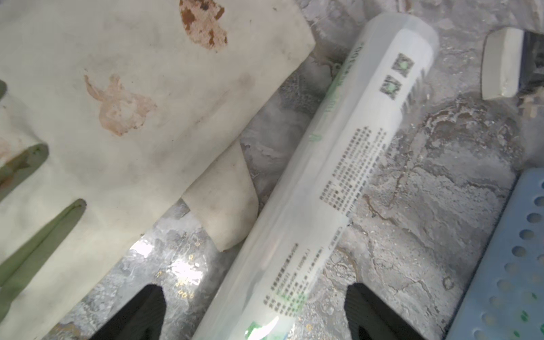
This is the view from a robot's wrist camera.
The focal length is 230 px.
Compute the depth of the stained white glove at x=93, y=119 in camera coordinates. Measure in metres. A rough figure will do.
0.12m

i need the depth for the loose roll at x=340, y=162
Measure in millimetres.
129mm

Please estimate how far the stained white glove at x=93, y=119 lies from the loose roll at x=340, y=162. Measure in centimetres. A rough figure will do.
14cm

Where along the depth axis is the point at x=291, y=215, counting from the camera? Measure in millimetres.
127mm

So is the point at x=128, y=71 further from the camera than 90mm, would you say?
yes

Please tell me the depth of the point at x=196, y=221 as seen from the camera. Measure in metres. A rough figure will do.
0.15m

